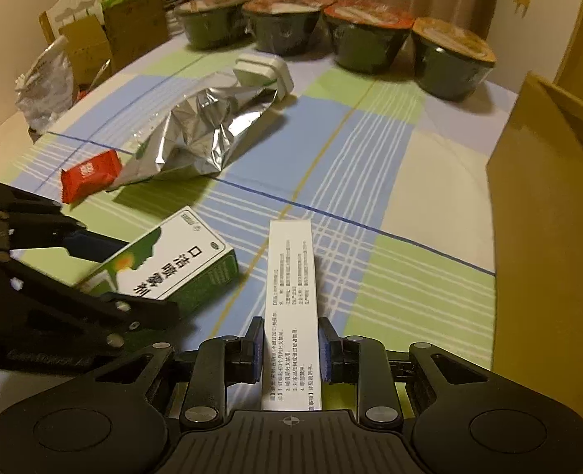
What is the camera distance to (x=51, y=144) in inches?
12.72

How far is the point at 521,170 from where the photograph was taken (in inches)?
7.78

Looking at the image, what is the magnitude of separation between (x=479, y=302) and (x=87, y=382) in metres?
0.239

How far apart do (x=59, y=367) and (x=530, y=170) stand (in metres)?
0.297

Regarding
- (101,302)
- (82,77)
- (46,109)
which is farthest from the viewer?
(82,77)

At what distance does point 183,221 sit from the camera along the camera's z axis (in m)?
0.201

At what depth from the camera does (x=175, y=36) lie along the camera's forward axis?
1.166 m

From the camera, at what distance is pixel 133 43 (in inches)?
36.09

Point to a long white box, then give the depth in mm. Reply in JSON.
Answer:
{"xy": [291, 308], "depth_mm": 138}

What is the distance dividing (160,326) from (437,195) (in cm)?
24.9

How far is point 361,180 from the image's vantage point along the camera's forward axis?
270 mm

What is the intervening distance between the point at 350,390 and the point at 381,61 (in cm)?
42.0

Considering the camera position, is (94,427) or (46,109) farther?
(46,109)

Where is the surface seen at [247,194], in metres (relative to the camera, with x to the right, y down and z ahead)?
(-0.037, -0.036, 0.259)

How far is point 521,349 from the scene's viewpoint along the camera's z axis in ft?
0.453

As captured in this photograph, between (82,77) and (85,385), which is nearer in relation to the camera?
(85,385)

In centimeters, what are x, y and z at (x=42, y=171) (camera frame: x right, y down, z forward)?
(-31.0, -8.7, 29.0)

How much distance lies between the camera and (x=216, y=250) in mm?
188
